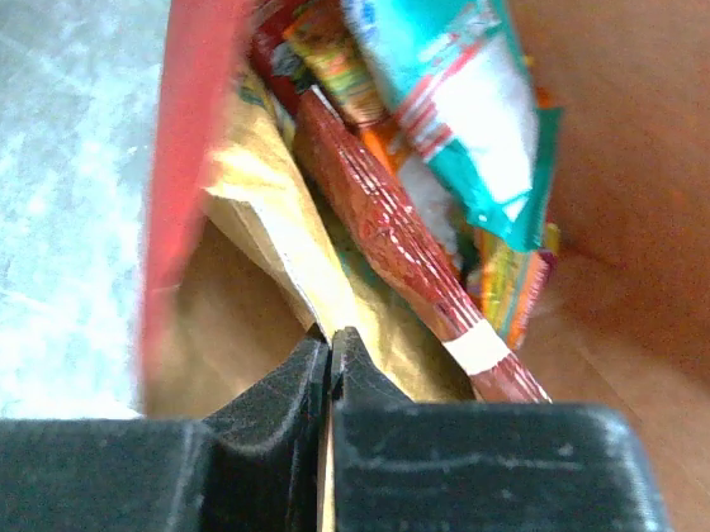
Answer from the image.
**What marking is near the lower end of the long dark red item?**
A white band

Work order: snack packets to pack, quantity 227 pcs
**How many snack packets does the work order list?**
227 pcs

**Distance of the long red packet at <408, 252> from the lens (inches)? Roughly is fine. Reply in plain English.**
The depth is 7 inches.

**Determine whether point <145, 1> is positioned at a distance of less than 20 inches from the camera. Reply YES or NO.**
YES.

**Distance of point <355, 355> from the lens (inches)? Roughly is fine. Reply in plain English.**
I'd say 4 inches.

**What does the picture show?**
A dark gripper reaches into a container holding several colourful packets, including a long dark red one and a teal and white one.

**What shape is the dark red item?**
Long and narrow

